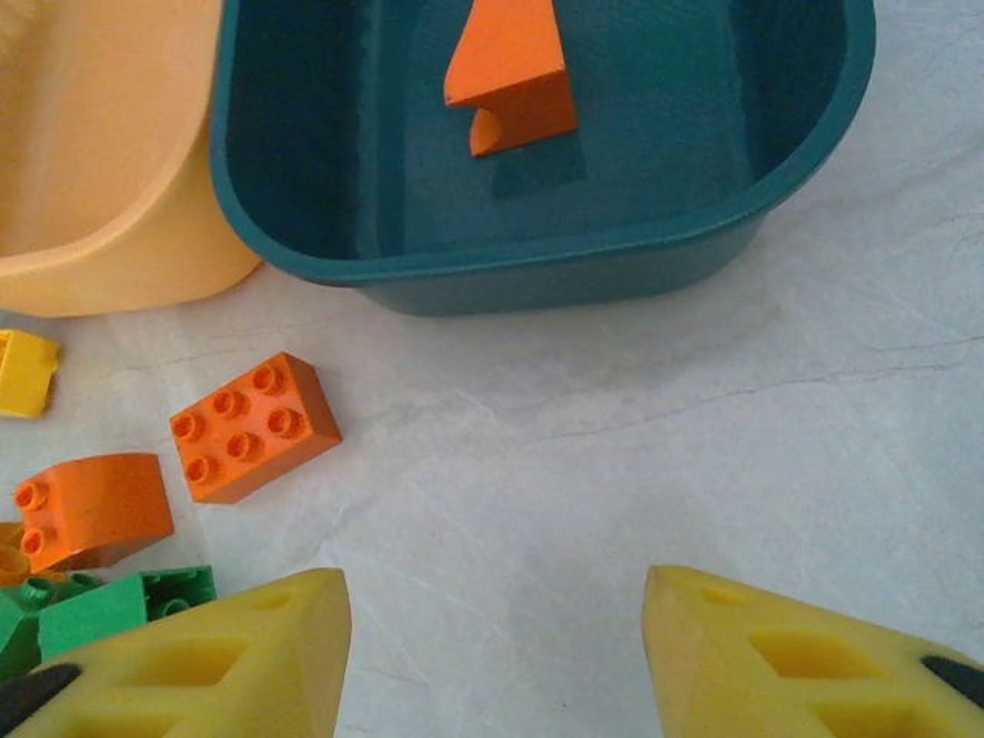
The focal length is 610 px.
To spot the orange studded block at [94, 511] near the end of an edge-to-edge sweep of the photo, should the sweep begin at the right or left edge? -> right
A person facing toward the camera: which side of the orange lego at [265, 423] is the orange studded block at [94, 511] on for them, right or left? -> right
The green brick at [142, 598] sits toward which compass direction, west or east, if this photo was taken with the camera level and looking south? -> east
Which direction, right or left, would the green brick at [142, 598] travel in this view if relocated to the gripper's other side? -> right
